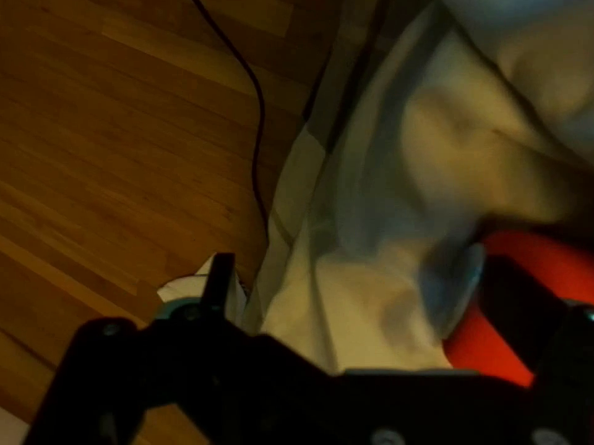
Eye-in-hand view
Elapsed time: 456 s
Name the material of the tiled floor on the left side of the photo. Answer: It's wood, not tile.
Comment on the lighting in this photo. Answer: The lighting is dim and warm, leaving the gripper almost entirely in black shadow.
Point x=283, y=51 is how far from the camera? Answer: About 87.4 cm.
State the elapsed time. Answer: 456 s
Tell me the distance from the viewpoint to point x=171, y=135. Answer: About 104.2 cm.
depth of point x=409, y=191 Answer: About 23.4 cm.
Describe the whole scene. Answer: A dark gripper reaches in from the bottom of the view, near rumpled pale fabric and a bright red-orange object on the right. A wooden floor fills the left side, with a thin dark cable running across it toward the fabric. A small white and teal item lies on the floor near the gripper.
